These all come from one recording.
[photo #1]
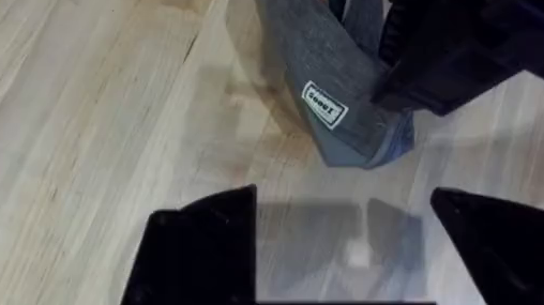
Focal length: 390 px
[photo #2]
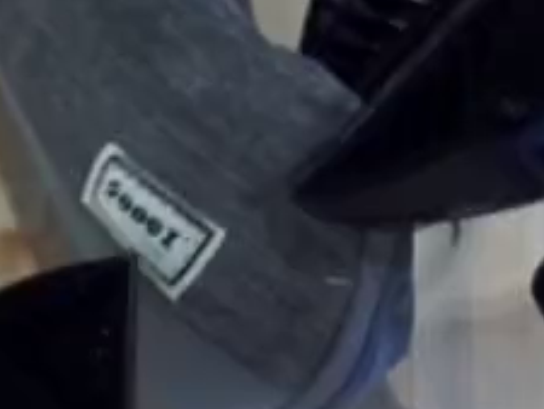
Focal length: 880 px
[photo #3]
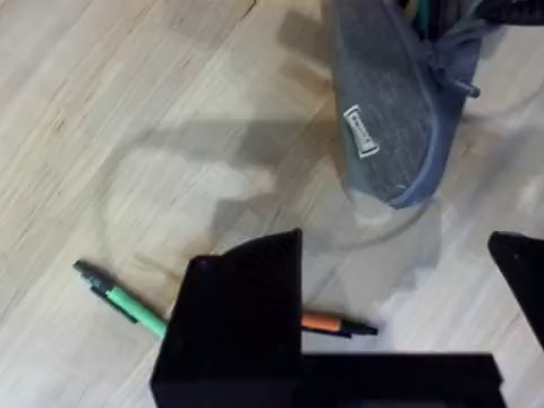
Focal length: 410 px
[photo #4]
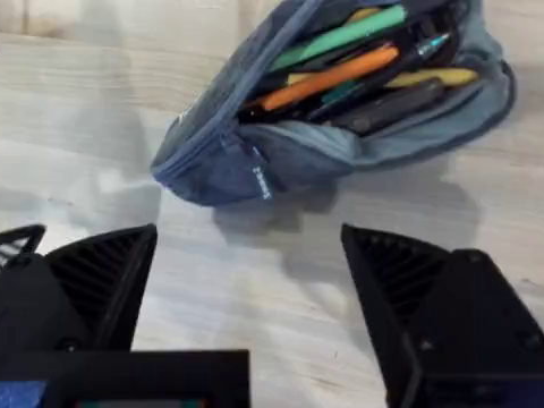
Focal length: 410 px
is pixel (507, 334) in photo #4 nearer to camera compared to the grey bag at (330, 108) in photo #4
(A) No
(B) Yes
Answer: (B)
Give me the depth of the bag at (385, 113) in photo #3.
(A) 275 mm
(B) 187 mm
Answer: (A)
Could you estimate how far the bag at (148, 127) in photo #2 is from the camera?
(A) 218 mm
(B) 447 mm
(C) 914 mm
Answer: (A)
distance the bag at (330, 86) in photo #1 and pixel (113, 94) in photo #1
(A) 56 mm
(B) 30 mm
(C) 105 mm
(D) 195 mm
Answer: (D)
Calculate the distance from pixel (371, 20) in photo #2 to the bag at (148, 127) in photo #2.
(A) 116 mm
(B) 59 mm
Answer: (B)
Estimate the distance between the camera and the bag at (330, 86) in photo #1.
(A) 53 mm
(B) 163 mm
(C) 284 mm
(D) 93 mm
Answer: (C)
